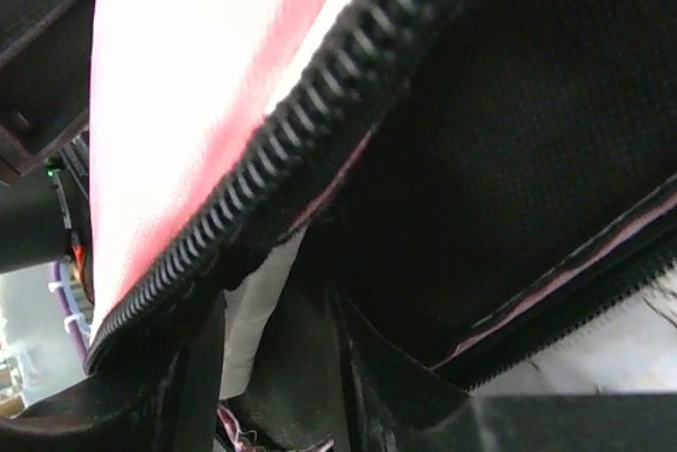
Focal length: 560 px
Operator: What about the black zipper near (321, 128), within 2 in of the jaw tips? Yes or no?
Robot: No
